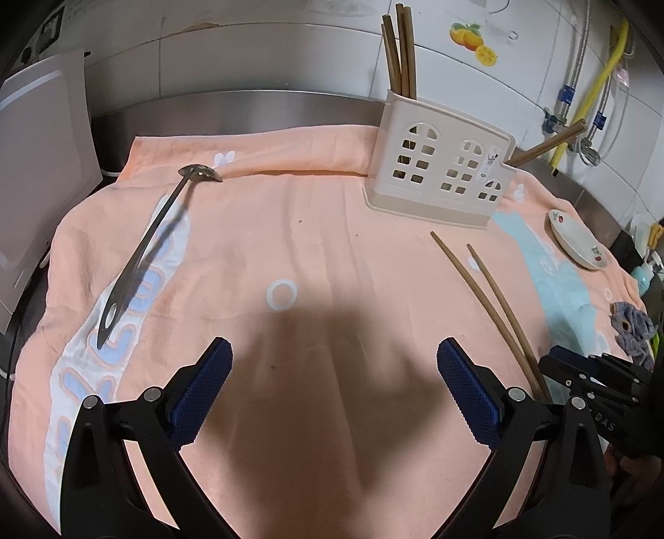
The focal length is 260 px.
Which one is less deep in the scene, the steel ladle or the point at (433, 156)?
the steel ladle
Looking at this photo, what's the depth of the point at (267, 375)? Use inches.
roughly 5.9 in
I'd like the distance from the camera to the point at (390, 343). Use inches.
roughly 7.2 in
